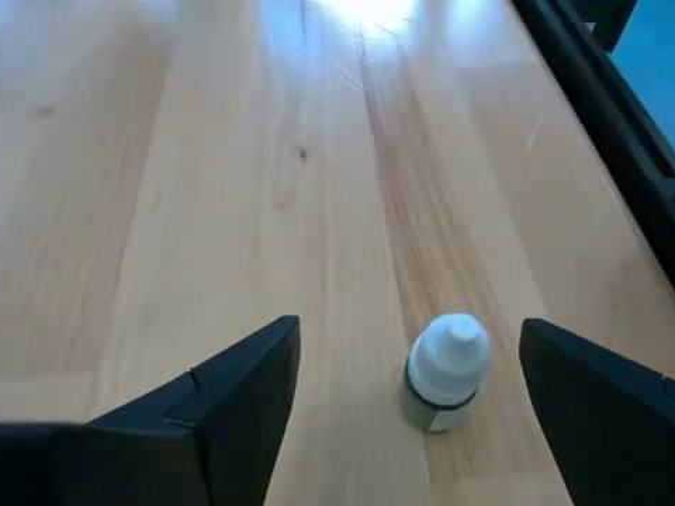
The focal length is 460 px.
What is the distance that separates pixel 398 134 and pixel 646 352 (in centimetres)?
12.5

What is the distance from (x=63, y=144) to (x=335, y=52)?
0.133 m

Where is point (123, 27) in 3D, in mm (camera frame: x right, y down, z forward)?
(-117, -123, 256)

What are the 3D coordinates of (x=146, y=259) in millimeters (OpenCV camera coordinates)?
(-67, 2, 164)

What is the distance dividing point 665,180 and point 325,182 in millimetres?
133

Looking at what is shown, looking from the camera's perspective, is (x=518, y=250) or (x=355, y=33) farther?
(x=355, y=33)

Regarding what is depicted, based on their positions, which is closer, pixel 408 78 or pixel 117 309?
pixel 117 309

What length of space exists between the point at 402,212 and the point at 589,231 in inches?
2.75

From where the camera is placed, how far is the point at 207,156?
0.193m

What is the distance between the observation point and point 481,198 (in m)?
0.174

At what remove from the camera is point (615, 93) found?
0.669ft

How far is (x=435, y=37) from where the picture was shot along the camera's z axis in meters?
0.241

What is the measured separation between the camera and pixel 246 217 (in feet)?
0.568

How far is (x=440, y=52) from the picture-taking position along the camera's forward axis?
0.233m

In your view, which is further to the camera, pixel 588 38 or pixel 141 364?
pixel 588 38

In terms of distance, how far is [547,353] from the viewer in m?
0.089

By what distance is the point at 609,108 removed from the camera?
19.6 cm

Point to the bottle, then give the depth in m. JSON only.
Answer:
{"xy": [447, 373], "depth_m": 0.095}
